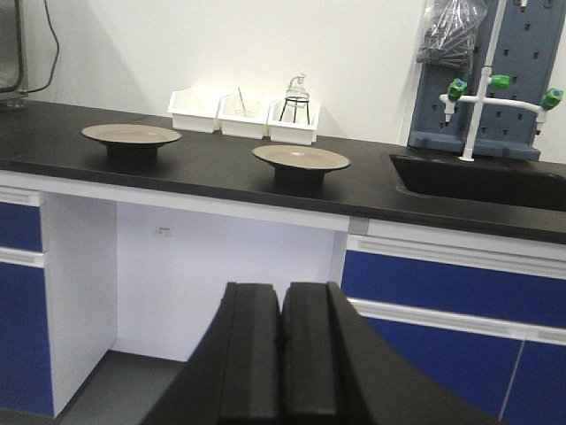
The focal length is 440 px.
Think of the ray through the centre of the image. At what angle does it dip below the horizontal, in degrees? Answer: 21
